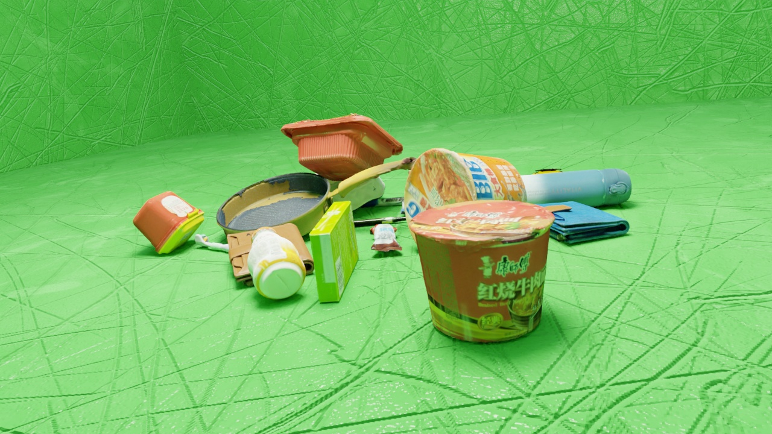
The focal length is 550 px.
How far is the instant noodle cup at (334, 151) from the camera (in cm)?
99.9
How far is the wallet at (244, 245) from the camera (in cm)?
77.7
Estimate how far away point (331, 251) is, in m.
0.689
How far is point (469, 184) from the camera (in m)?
0.704
